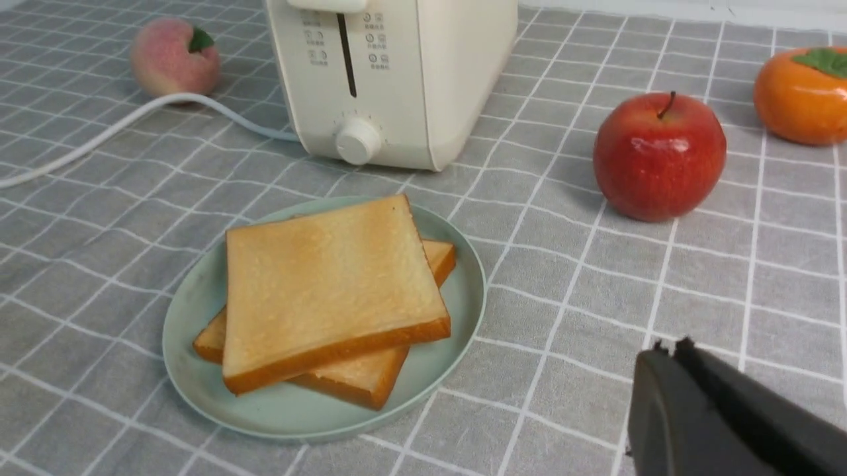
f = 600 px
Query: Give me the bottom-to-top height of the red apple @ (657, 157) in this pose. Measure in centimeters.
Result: approximately 7.2 cm
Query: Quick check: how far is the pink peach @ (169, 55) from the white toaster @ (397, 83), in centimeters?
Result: approximately 26.1 cm
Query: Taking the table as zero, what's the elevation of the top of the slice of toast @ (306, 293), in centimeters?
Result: approximately 3.9 cm
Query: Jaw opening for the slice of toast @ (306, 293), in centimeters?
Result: approximately 11.2 cm
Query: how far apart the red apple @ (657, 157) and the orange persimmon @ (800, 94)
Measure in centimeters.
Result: approximately 15.0 cm
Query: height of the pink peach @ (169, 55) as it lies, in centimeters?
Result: approximately 7.4 cm
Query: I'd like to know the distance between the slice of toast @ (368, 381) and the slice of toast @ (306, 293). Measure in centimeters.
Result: approximately 6.3 cm
